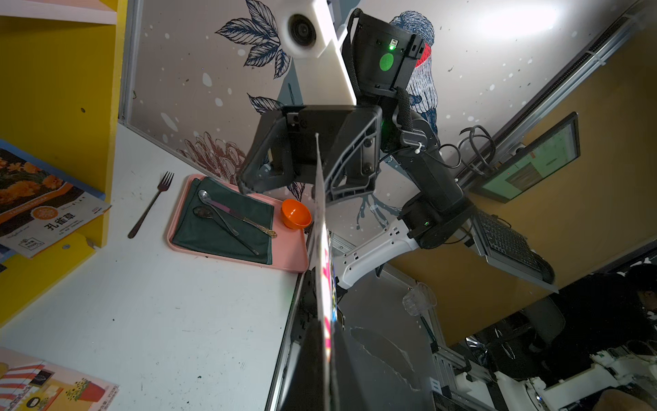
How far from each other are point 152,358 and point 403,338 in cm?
66.2

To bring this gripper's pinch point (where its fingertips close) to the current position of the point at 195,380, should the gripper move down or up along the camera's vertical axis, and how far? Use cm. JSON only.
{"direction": "down", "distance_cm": 24.2}

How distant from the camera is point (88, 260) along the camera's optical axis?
0.43 meters

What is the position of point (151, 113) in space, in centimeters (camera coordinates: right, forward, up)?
(-56.3, 74.8, 26.5)

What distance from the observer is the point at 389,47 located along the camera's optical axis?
226mm

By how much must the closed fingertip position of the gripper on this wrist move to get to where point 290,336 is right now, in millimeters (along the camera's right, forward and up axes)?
(-80, 448, -248)

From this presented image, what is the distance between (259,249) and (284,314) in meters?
0.18

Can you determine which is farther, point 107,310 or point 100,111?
point 107,310

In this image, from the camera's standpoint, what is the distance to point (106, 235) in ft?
1.47

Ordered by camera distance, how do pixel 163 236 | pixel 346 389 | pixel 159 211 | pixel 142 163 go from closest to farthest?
pixel 346 389
pixel 163 236
pixel 159 211
pixel 142 163

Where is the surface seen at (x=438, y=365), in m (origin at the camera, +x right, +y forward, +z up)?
(0.365, 0.737, -0.495)

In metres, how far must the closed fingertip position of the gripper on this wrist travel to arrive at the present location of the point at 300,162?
0.16

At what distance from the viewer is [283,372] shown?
0.49 m

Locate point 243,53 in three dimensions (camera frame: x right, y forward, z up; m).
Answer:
(-0.220, 0.630, 0.375)

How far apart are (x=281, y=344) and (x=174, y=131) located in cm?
70.5

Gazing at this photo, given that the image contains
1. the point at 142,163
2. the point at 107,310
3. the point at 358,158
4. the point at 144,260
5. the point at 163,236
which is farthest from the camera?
the point at 142,163

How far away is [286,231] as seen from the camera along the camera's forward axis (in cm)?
76.4

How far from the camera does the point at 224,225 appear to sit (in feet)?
2.11

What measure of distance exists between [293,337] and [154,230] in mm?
398

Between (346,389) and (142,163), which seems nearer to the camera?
(346,389)

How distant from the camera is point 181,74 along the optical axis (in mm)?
676

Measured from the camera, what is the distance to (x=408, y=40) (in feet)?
0.74

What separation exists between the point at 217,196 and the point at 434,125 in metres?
0.67

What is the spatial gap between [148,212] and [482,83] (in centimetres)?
89.5

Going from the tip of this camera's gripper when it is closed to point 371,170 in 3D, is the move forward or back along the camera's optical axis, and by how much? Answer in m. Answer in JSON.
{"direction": "forward", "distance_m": 0.099}

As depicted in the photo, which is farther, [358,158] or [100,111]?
[100,111]

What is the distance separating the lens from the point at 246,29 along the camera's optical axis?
1.976ft
